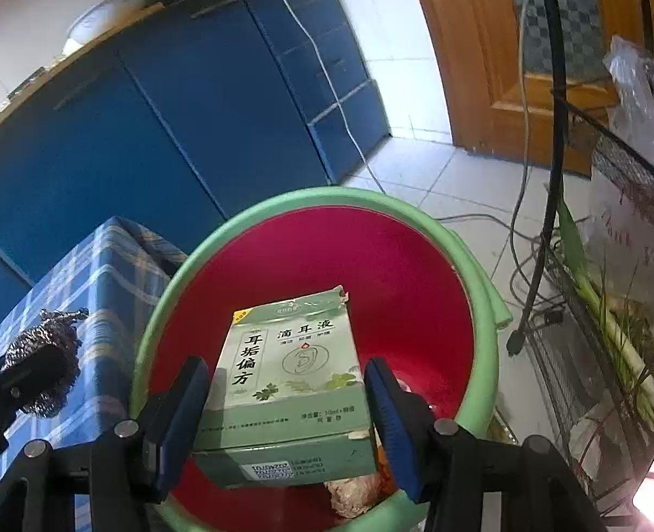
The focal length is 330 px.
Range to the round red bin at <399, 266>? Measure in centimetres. In this image, the depth of the round red bin at <399, 266> is roughly 24.5 centimetres.
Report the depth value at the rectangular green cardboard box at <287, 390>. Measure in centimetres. Seen from the camera, the rectangular green cardboard box at <287, 390> lies at a depth of 10.2 centimetres.
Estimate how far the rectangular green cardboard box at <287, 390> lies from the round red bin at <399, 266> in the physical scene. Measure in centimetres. The Euclidean distance from the round red bin at <399, 266> to the rectangular green cardboard box at <287, 390> measures 16.3 centimetres.
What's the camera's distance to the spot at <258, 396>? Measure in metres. Along the camera's viewing axis, the spot at <258, 396> is 0.102 metres out.
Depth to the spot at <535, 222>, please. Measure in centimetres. Along the camera's viewing axis, the spot at <535, 222> is 78.7 centimetres out.
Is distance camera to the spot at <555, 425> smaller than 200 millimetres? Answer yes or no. No
